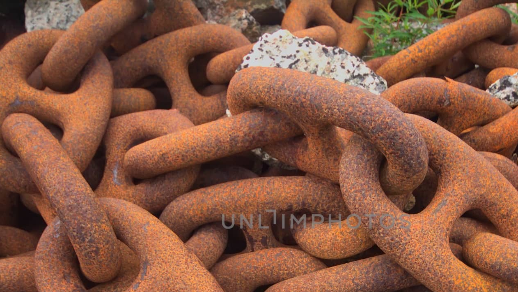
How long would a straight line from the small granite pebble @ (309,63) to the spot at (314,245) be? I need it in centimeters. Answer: 28.8 centimeters
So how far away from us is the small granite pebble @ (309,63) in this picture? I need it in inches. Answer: 39.4 inches
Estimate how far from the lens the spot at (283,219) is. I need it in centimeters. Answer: 92.5 centimeters
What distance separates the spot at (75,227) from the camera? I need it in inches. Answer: 31.9 inches
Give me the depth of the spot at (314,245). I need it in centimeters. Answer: 87.2 centimeters
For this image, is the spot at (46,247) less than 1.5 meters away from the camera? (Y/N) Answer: Y
